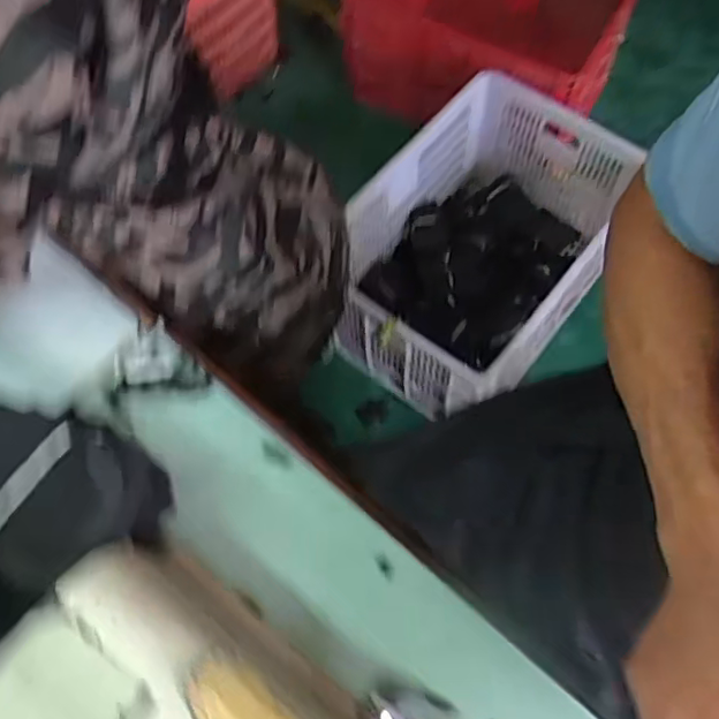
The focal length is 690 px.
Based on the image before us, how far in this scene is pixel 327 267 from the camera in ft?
2.871

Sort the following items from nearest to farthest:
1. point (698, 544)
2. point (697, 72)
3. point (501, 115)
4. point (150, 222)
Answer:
point (698, 544) < point (150, 222) < point (501, 115) < point (697, 72)

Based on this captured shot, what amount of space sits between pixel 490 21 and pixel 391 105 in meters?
0.396

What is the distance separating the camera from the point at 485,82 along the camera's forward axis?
1.299m

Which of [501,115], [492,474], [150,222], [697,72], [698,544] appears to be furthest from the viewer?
[697,72]

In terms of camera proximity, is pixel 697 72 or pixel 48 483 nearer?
pixel 48 483

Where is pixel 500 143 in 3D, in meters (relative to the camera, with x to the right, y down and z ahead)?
(0.285, -0.436, 1.393)

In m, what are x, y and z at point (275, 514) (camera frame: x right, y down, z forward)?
(-0.071, 0.131, 0.583)

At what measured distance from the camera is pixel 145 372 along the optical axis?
638 mm

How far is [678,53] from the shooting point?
63.02 inches

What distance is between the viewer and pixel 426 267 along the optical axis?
1400 millimetres

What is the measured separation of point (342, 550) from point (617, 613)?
213mm

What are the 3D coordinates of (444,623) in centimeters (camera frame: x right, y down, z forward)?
(6.6, 20.6, 53.9)

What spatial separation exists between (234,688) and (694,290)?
350mm

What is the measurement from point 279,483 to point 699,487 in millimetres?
343

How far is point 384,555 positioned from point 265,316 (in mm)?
352

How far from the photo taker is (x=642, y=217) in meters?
0.412

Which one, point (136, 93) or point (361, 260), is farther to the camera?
point (361, 260)

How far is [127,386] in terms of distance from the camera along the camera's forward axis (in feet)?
2.065

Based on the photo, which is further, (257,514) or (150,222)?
(150,222)

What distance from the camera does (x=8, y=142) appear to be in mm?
476

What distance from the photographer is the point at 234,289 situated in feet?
2.508

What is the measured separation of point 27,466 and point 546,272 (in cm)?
113.3
